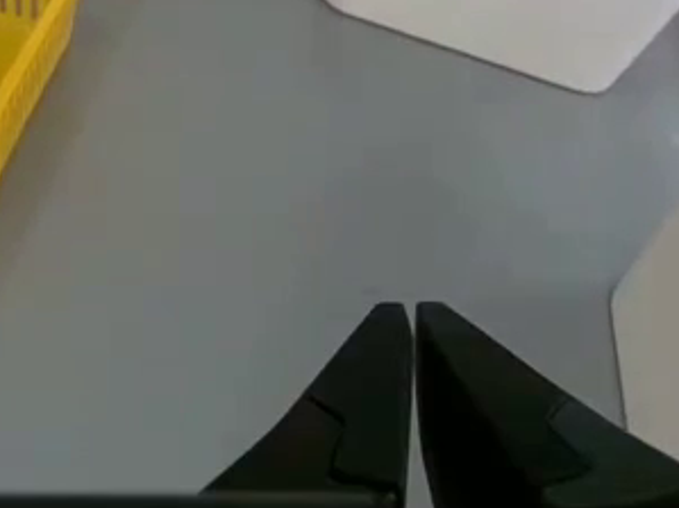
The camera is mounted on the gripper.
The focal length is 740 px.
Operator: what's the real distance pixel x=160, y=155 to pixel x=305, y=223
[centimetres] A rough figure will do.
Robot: 7
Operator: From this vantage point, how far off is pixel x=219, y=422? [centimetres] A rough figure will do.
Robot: 26
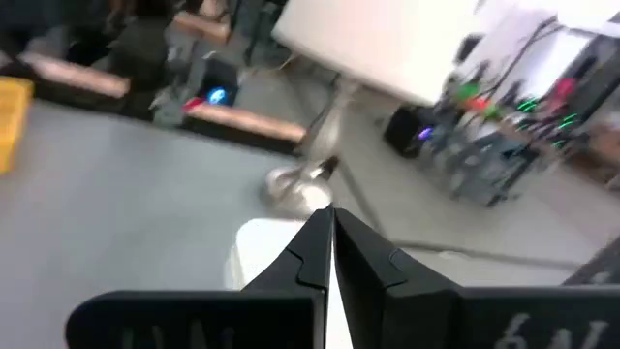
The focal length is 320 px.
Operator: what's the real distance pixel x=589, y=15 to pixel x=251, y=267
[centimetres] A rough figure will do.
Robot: 450
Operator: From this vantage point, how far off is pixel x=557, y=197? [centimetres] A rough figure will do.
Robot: 442
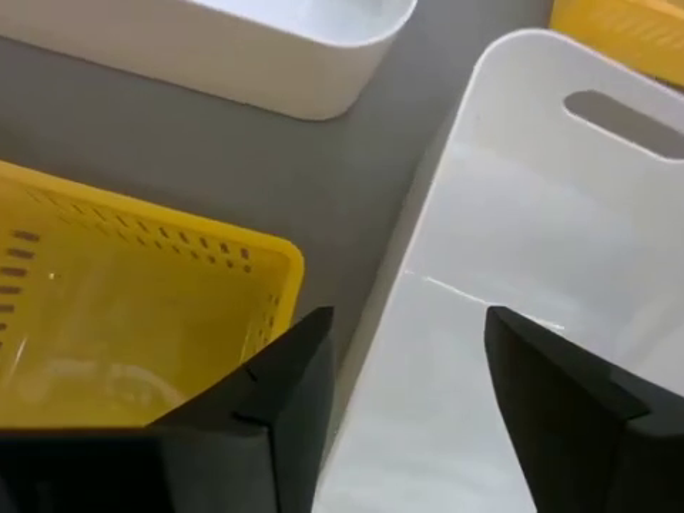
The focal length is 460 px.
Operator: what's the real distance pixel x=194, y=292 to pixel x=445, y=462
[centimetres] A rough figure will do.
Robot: 14
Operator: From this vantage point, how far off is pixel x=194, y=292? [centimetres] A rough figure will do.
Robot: 21
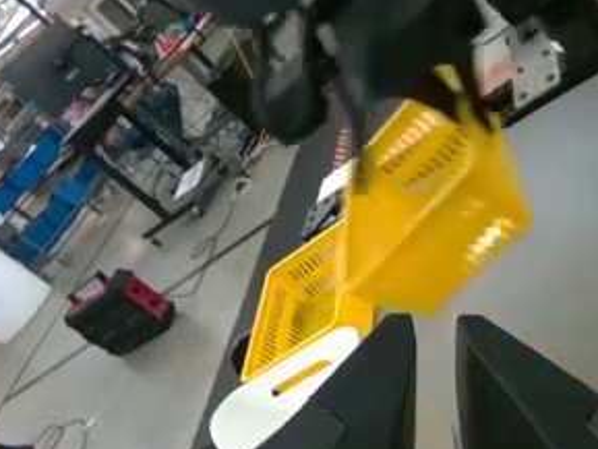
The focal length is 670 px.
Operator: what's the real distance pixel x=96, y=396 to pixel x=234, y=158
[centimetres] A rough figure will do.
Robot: 174
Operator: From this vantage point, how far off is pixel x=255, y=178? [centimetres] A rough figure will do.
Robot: 410
